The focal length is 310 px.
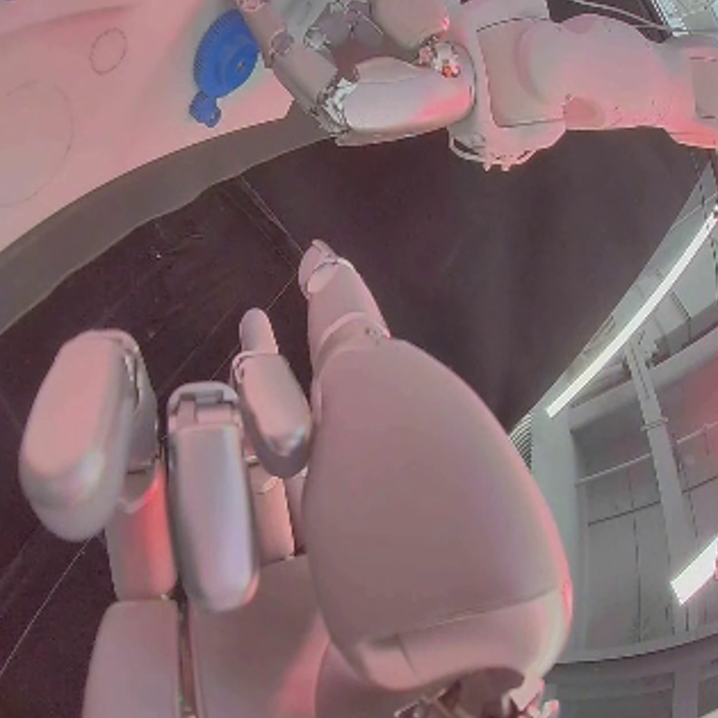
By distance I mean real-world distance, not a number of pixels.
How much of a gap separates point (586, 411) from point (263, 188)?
9.445 ft

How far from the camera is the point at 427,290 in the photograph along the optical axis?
3.038ft

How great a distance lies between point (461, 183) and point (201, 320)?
29.18 inches

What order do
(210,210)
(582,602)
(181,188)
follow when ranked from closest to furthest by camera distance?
(181,188)
(210,210)
(582,602)

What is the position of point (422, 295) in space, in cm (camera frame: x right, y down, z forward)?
(19.8, -15.8, 93.6)

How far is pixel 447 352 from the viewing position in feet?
3.332

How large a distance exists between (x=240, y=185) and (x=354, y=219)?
0.356m

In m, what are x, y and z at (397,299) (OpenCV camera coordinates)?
(0.122, -0.149, 0.957)

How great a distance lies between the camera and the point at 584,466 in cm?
233.1

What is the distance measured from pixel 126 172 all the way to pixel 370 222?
73.6cm

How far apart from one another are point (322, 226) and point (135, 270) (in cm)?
52.7

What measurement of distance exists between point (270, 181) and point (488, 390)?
3.035ft

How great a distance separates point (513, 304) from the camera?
89.1 centimetres

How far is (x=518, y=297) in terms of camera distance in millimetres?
877

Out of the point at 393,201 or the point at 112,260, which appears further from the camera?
the point at 393,201

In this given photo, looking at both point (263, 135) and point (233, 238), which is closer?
point (263, 135)

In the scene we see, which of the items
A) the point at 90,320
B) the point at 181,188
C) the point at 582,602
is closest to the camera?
the point at 181,188

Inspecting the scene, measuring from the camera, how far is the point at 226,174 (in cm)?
32.4

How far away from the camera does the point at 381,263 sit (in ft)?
2.984

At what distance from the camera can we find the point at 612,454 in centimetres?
210.2

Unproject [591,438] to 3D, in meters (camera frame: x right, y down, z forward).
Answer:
(2.131, 0.570, 2.319)

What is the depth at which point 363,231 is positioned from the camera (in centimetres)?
87.2

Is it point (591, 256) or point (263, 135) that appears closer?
point (263, 135)
